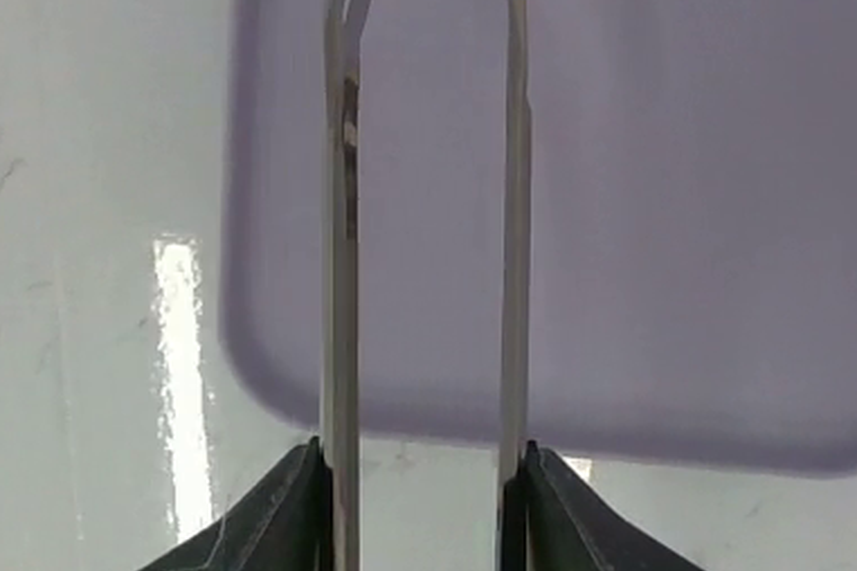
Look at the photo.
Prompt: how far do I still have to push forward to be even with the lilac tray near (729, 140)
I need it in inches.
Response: Roughly 5.3 inches

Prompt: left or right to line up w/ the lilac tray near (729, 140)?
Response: Right

